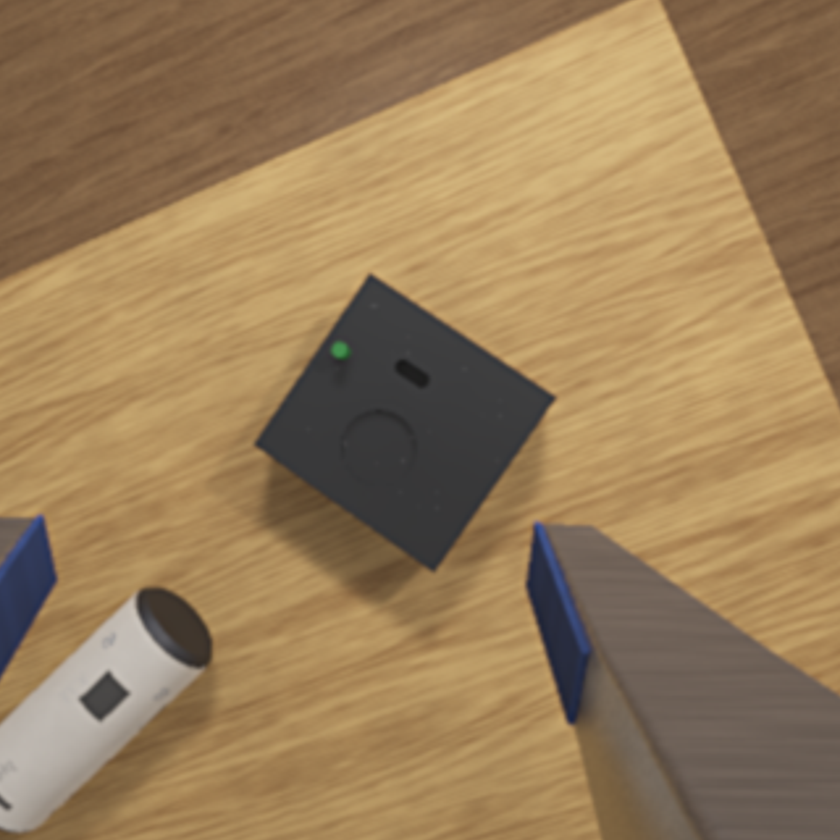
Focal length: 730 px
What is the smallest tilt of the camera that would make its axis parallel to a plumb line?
about 1°
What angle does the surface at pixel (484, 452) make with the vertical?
about 90°
